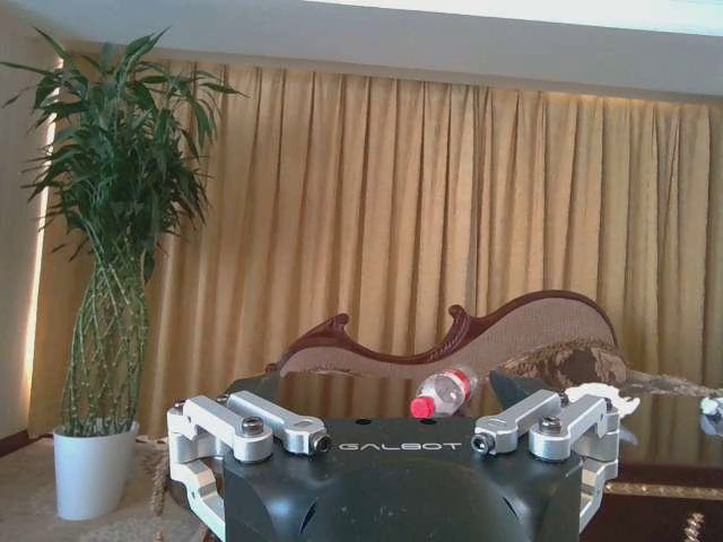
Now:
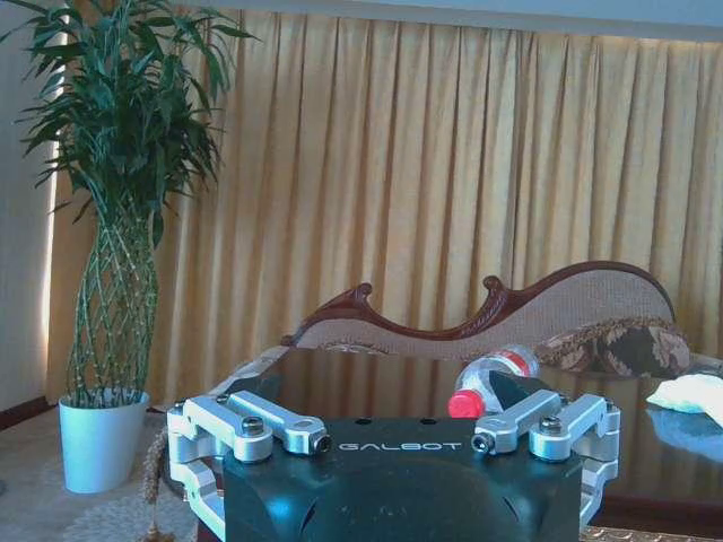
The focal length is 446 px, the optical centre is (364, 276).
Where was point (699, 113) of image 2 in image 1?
[632, 159]
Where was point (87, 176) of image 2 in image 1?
[85, 219]
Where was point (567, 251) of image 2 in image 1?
[523, 281]
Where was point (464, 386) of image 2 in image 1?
[422, 395]
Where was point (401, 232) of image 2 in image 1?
[374, 265]
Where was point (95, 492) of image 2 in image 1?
[88, 519]
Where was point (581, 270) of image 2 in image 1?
[535, 298]
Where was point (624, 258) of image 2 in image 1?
[572, 286]
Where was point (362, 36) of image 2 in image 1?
[336, 89]
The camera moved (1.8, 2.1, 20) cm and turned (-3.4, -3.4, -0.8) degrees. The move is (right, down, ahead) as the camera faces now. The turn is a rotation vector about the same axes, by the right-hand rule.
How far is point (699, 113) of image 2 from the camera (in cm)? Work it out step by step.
In image 1: (632, 159)
Lens distortion: small
Corrected for the turn = (632, 159) rotated by (3.4, 3.4, 0.8) degrees = (677, 129)
Shift in x = 677 − 699 = -22 px
Pixels from centre = 677 − 364 = 313 px
Depth = (focal length × move right − pixels from centre × move ahead) ÷ shift = (446 × 1.8 − 313 × 20) ÷ (-22) = (802.8 − 6260) ÷ (-22) = -5457.2 ÷ (-22) = 248.1 cm
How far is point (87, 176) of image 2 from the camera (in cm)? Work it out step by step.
In image 1: (85, 219)
Lens distortion: small
Corrected for the turn = (85, 219) rotated by (3.4, 3.4, 0.8) degrees = (119, 191)
Shift in x = 119 − 87 = 32 px
Pixels from centre = 119 − 364 = -245 px
Depth = (focal length × move right − pixels from centre × move ahead) ÷ shift = (446 × 1.8 − (-245) × 20) ÷ 32 = (802.8 − (-4900)) ÷ 32 = 5702.8 ÷ 32 = 178.2 cm
